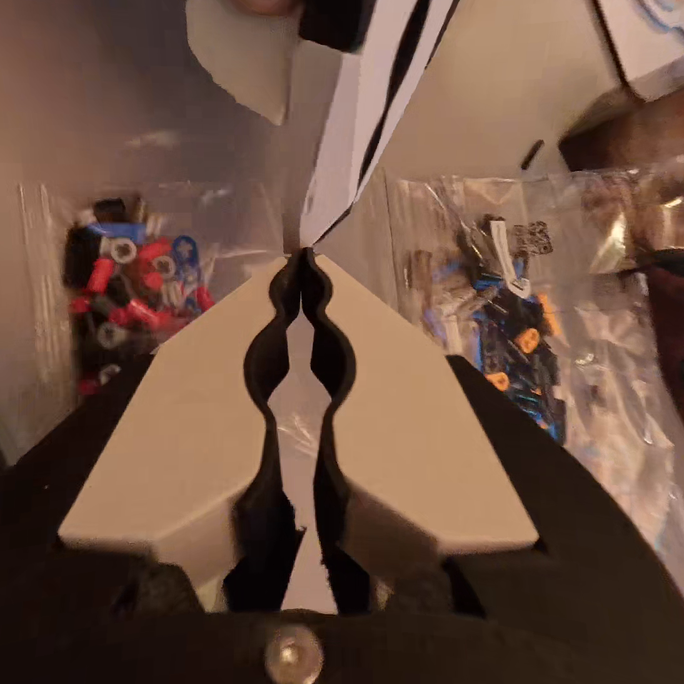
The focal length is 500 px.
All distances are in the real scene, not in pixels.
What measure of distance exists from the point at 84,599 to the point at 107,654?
0.010 metres

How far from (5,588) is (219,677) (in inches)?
1.13

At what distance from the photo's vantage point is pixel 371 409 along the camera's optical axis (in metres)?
0.085

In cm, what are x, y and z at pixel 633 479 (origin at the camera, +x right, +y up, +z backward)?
(14.3, -6.6, -27.2)

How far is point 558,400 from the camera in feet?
0.857

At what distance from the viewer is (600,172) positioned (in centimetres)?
24.4

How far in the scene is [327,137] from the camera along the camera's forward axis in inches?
4.59

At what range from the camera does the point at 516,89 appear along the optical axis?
0.268 meters

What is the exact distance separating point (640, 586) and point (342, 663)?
38 mm

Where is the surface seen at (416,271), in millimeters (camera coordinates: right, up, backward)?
(30, 32, -217)

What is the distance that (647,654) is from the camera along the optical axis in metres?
0.059

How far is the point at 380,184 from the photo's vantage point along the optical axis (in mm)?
209

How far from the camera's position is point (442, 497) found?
7.2 centimetres

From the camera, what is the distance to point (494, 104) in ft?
0.846

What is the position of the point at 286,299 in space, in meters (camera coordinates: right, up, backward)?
(-0.014, 0.011, -0.119)
